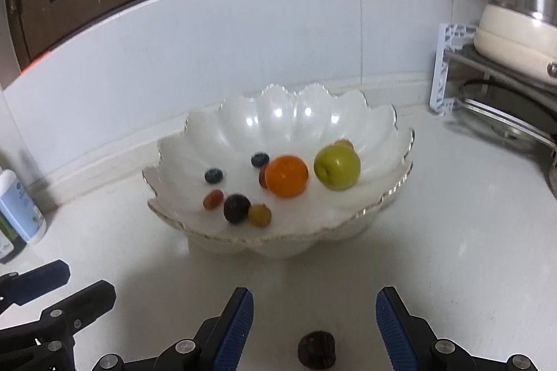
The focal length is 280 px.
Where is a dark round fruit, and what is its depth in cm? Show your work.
Position in the image: (236, 206)
Opposite edges: (231, 223), (241, 194)
Size in the image = √((241 - 231)² + (223 - 194)²) = 31 px
True size ≈ 3.0 cm
Depth = focal length × true size / size in the image = 280 × 3.0 / 31 = 27.1 cm
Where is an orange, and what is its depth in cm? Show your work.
Position in the image: (286, 173)
Opposite edges: (264, 176), (308, 176)
Size in the image = 308 - 264 = 44 px
True size ≈ 4.5 cm
Depth = focal length × true size / size in the image = 280 × 4.5 / 44 = 28.6 cm
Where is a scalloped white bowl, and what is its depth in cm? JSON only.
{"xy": [276, 122], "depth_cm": 37.0}
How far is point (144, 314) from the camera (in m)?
0.21
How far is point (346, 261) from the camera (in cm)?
24.5
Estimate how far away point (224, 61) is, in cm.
32.9
